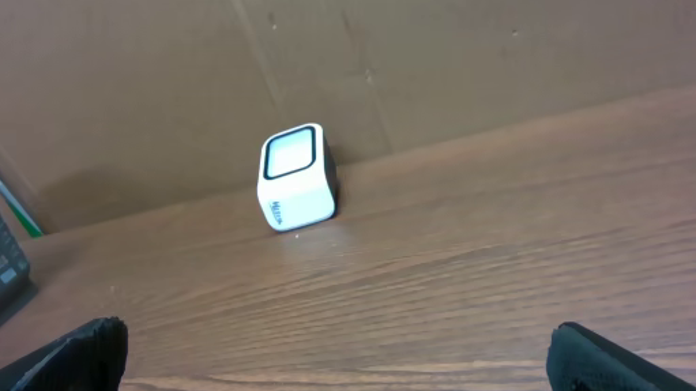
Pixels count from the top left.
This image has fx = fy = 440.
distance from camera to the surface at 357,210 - 0.54 meters
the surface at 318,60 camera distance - 0.60 meters
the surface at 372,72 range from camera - 0.59 meters
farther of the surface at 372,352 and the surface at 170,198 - the surface at 170,198
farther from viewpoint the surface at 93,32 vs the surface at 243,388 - the surface at 93,32
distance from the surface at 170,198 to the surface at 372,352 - 0.59 meters
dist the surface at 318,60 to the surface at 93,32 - 0.36 meters
